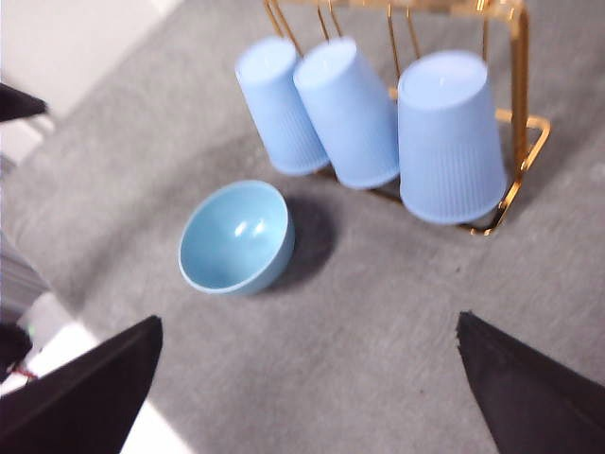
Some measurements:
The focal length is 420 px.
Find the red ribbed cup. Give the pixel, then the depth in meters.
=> red ribbed cup not found
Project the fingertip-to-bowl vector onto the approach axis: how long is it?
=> 0.316 metres
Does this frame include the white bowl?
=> no
